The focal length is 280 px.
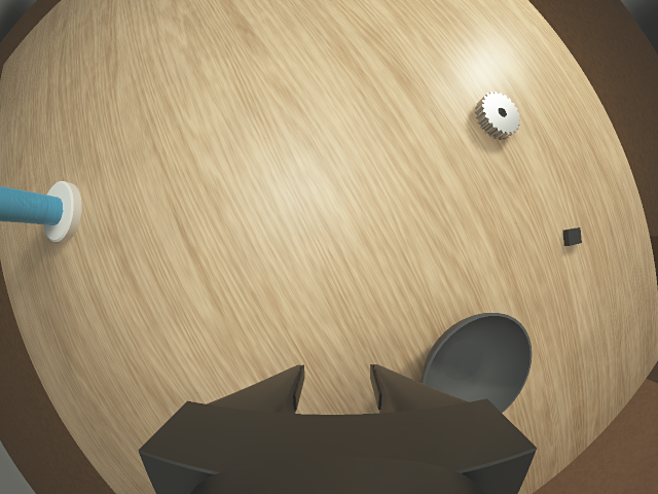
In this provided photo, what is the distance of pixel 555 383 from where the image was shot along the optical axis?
0.970 ft

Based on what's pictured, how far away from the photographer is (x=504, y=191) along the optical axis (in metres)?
0.297

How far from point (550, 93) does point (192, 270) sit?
0.561 m

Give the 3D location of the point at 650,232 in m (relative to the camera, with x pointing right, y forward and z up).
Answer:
(2.263, 1.066, 0.105)

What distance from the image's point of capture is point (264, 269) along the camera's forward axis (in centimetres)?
29.6

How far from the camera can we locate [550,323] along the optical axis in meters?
0.296

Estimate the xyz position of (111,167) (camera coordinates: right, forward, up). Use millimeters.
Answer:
(-295, 296, 108)

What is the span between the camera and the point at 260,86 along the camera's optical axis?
11.70 inches

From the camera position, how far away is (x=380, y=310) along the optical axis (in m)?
0.296

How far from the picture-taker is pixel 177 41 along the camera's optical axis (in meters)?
0.297

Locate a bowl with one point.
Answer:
(480, 359)

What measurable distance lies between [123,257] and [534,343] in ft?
1.792

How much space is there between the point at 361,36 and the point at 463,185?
0.232 m

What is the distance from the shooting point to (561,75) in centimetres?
29.9

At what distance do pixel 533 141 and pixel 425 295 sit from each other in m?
0.261

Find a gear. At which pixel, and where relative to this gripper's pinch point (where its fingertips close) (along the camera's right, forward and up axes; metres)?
(494, 119), offset (0.192, 0.133, 0.219)

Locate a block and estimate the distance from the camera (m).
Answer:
[572,237], 0.286 m
